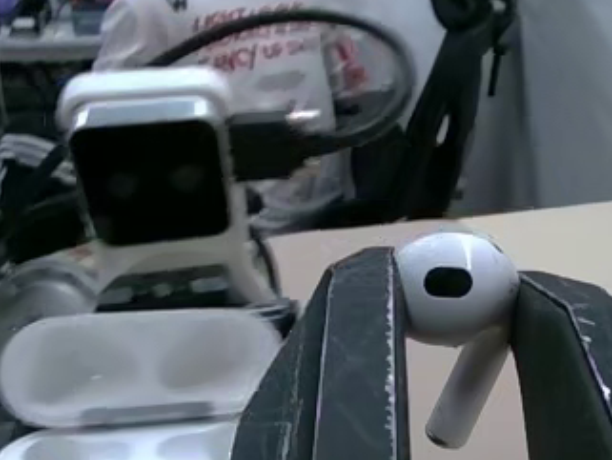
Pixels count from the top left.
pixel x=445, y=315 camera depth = 9 cm
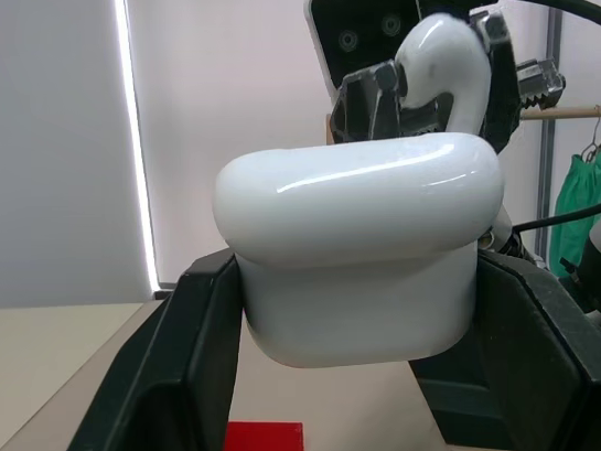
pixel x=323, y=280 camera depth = 9 cm
